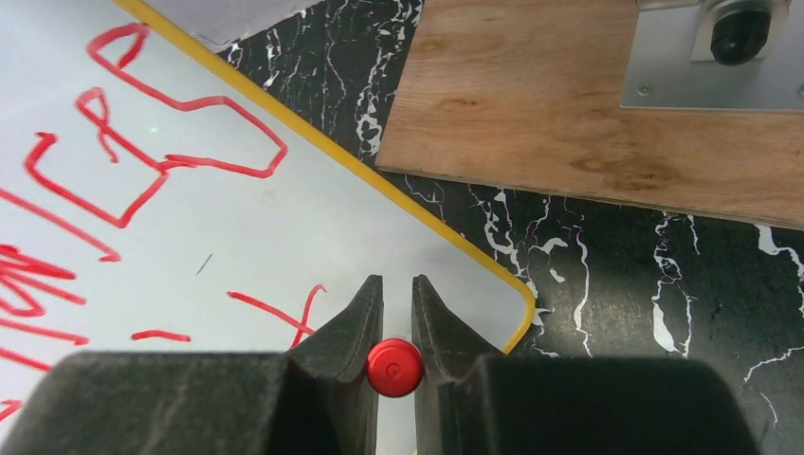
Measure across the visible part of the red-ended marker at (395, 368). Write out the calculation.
True size ≈ 1.3 cm
Opposite edges: (395, 338), (395, 396)
Apparent size = 396 - 338 = 58 px
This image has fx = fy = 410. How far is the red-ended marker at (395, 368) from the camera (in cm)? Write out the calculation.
Distance from the camera = focal length · true size / apparent size = 410 · 1.3 / 58 = 9.2 cm
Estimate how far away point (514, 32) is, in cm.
30.5
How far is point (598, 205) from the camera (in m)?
0.26
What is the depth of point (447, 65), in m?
0.33
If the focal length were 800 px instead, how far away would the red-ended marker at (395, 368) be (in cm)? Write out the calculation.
Distance from the camera = focal length · true size / apparent size = 800 · 1.3 / 58 = 17.9 cm
